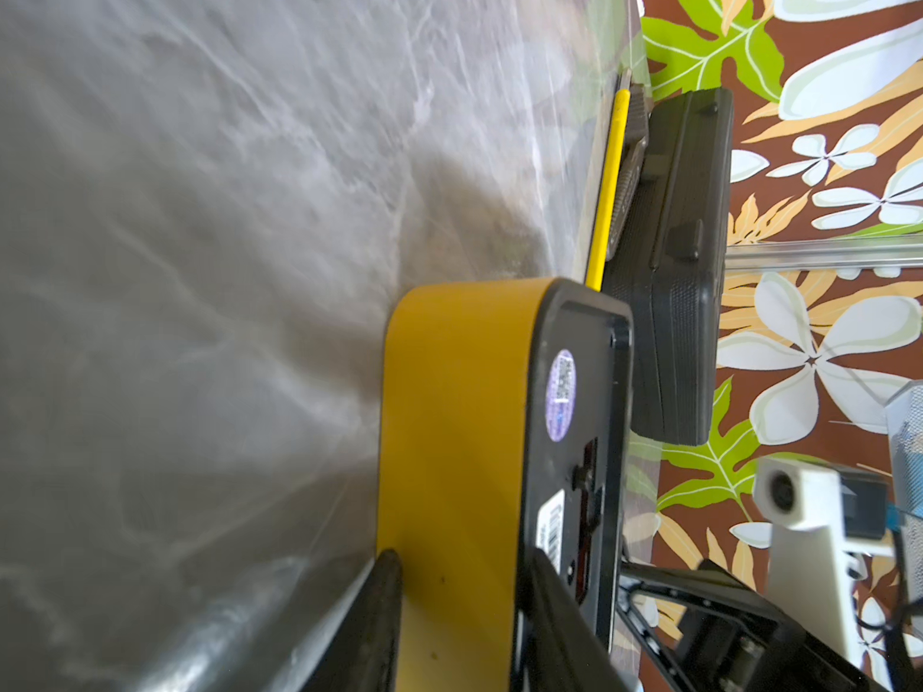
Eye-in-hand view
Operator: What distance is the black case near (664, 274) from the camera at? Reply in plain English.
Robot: It's roughly 23.9 centimetres from the lens.
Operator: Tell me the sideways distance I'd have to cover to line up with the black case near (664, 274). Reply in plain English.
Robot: Just about 12.4 centimetres right.
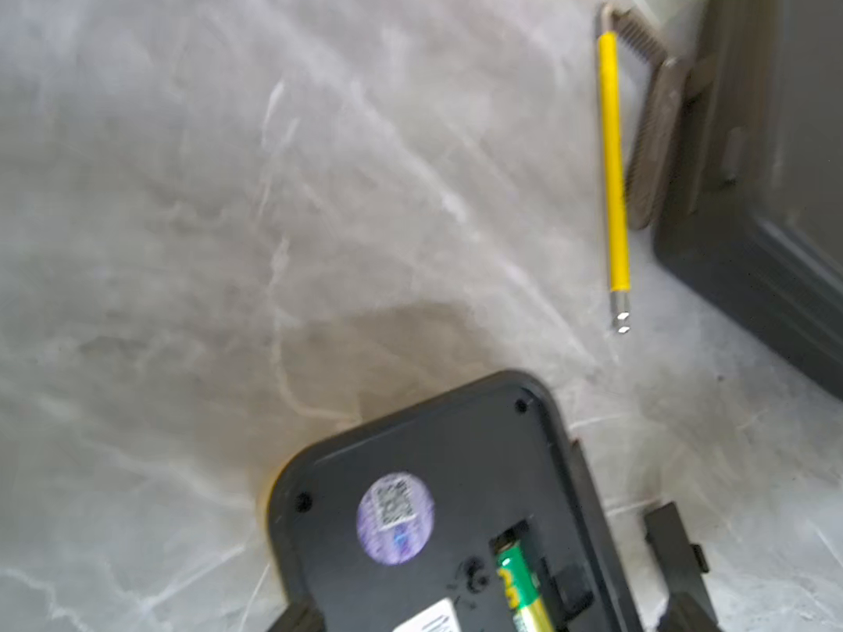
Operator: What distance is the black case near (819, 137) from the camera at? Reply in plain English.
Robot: It's roughly 26.3 centimetres from the lens.
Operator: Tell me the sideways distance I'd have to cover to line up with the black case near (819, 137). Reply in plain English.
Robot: Just about 16.5 centimetres right.
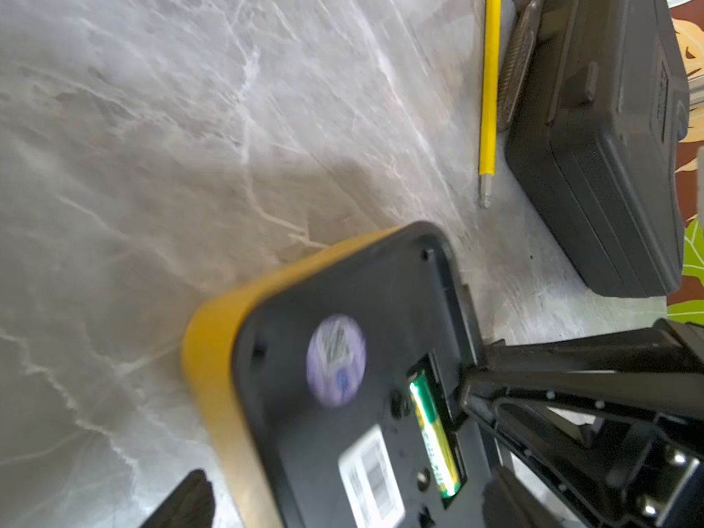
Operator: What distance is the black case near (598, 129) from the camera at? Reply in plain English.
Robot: It's roughly 22.0 centimetres from the lens.
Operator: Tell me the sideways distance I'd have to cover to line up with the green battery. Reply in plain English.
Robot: Just about 3.6 centimetres right.
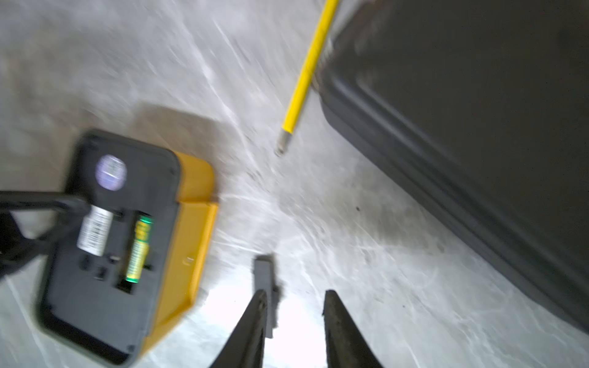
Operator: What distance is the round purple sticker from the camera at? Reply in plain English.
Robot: It's roughly 15.6 centimetres from the lens.
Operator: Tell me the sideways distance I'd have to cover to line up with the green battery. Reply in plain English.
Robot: Just about 11.2 centimetres left.
